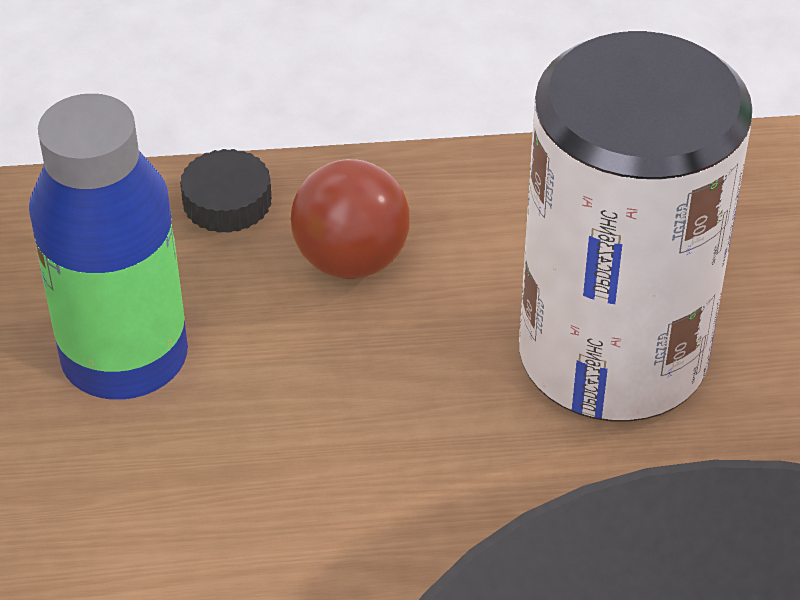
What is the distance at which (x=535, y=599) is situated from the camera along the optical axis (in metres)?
0.572

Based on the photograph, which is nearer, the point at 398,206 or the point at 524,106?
the point at 398,206

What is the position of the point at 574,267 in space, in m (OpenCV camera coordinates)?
(0.055, -0.010, 0.597)

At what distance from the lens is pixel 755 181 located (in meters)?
0.728

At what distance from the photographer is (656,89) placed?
580 millimetres

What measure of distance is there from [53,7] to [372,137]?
0.370 metres

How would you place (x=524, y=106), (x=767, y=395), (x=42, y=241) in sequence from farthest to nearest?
(x=524, y=106) → (x=767, y=395) → (x=42, y=241)

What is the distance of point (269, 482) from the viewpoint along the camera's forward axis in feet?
2.073

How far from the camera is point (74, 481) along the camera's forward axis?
2.074 feet

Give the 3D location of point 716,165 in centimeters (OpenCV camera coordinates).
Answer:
(9.4, -4.0, 56.5)

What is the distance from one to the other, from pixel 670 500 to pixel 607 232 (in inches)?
3.29

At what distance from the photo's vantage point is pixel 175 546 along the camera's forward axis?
0.614 m

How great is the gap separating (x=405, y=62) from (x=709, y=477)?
1282 mm

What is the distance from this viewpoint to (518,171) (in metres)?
0.732

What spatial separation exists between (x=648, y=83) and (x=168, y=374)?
19.6 centimetres

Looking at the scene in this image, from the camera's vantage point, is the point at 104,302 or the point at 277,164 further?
the point at 277,164

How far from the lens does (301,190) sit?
2.219 ft
